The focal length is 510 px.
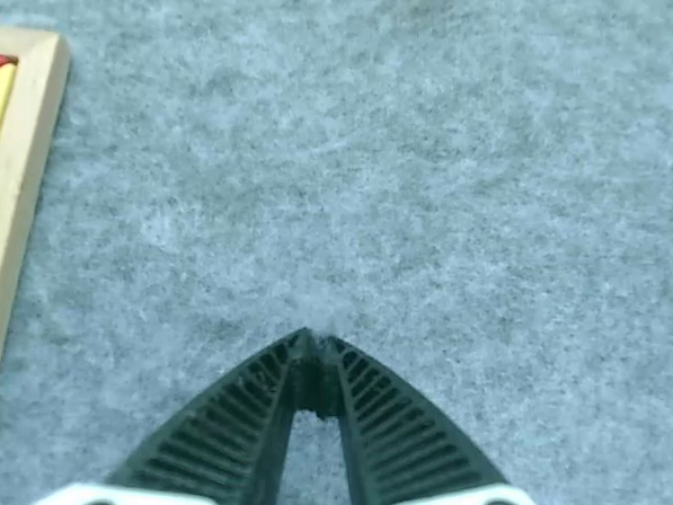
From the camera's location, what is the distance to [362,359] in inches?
4.49

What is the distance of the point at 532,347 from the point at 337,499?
6.7cm

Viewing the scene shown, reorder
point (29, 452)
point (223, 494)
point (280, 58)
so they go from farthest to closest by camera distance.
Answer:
point (280, 58) > point (29, 452) > point (223, 494)

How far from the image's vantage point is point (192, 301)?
0.466 ft

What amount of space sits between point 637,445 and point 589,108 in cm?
10.0

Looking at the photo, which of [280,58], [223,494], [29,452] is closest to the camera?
[223,494]

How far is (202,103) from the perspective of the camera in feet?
0.51

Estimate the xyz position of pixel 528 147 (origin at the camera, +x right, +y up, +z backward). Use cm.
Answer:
(5.9, 3.2, -15.4)

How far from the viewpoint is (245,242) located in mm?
146

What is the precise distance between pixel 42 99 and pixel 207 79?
0.05m

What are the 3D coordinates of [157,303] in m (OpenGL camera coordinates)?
(-0.049, -0.014, -0.142)

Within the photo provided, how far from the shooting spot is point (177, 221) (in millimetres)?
147

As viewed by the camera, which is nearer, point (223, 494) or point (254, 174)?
point (223, 494)

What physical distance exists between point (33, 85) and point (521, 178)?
144 millimetres

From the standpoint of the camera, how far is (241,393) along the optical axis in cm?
10.2

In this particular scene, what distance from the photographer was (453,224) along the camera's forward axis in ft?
0.49

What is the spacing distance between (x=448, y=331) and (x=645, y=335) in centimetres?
5.7

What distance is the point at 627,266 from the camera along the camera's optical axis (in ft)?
0.48

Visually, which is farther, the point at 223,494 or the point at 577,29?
the point at 577,29

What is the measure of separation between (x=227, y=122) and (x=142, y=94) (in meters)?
0.03

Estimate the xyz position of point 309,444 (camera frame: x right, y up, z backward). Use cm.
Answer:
(-0.7, -5.1, -13.5)

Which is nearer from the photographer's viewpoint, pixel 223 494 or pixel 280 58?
pixel 223 494

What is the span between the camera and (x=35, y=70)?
14.7cm
